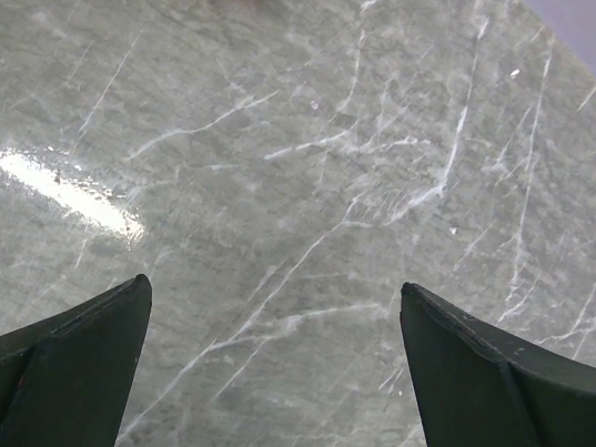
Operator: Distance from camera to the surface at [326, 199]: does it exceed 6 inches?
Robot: yes
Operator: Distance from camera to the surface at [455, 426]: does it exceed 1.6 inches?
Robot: yes
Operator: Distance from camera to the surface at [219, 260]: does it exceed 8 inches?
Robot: yes
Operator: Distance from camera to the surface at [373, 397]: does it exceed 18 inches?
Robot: no
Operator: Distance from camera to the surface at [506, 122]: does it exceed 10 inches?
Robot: yes
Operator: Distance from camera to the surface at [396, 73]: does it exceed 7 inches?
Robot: yes
